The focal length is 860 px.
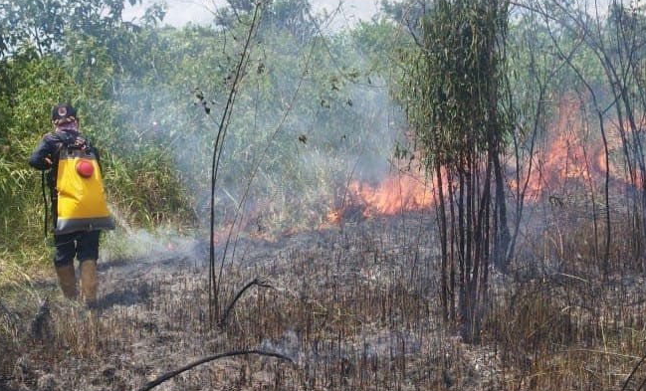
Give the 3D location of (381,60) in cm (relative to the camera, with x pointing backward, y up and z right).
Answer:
(-1341, 211, 91)

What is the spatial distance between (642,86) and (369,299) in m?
3.43

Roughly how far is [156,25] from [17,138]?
3.13m

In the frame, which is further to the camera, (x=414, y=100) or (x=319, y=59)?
(x=319, y=59)

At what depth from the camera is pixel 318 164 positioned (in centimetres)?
1201

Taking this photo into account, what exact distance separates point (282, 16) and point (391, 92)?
7.88m

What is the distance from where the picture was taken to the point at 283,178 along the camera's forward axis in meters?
11.8

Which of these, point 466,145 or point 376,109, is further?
point 376,109

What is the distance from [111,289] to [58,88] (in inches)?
166

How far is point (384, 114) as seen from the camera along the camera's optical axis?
13.3 m

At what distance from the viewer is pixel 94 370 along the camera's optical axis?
5.38 metres

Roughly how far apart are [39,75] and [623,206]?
799 centimetres

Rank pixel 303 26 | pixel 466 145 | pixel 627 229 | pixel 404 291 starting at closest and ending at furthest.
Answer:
pixel 466 145 < pixel 404 291 < pixel 627 229 < pixel 303 26

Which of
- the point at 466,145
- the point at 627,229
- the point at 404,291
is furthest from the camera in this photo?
the point at 627,229

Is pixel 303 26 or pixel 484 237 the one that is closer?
pixel 484 237

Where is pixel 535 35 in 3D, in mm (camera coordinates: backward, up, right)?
(-8882, 1645, 2174)

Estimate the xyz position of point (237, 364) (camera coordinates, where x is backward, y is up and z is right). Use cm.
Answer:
(-552, -109, -55)

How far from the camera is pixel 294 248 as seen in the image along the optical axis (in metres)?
9.44

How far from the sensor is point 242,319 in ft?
21.2

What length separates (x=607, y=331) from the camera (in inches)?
241

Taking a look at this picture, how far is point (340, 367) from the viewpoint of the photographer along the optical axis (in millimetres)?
5369

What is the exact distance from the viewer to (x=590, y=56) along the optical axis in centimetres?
1678

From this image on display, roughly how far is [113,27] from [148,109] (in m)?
1.32
